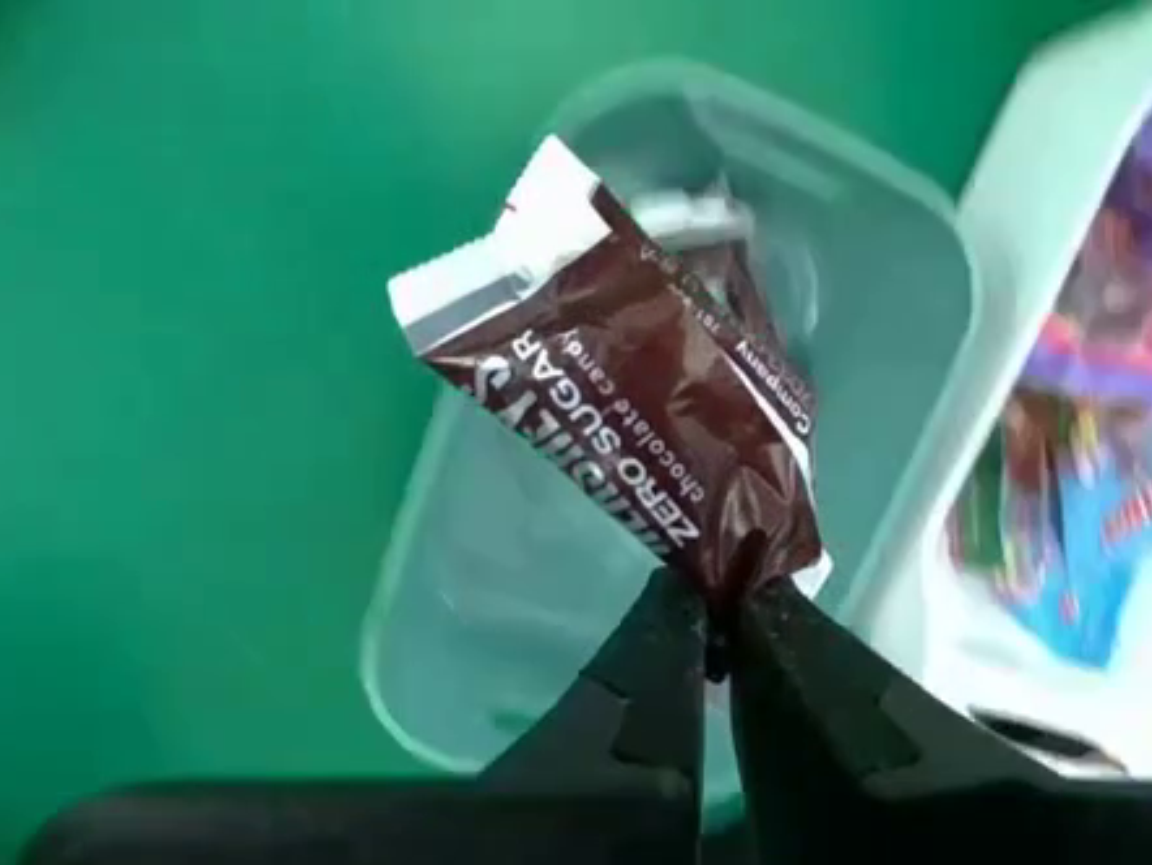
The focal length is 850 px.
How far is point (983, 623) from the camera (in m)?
0.249
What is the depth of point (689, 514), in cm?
9.6
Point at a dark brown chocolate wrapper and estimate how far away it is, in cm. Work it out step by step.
Position in the image: (598, 366)
Edge pixels: (533, 291), (820, 556)
Size in the image = sqrt((820 - 533)^2 + (556 - 291)^2) = 391 px
Physical size: about 4.6 cm
Distance from the camera = focal length * physical size / size in the image = 850 * 4.6 / 391 = 10.0 cm
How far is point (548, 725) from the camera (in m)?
0.066
